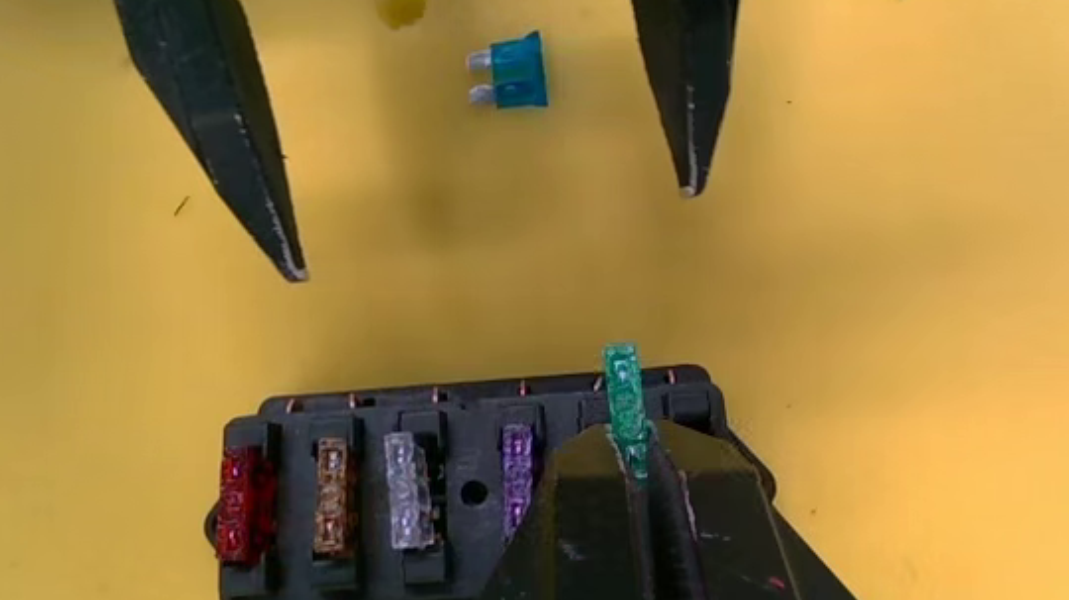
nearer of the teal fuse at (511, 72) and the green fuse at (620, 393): green fuse
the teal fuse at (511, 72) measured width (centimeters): 2
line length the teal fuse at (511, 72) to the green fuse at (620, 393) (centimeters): 11
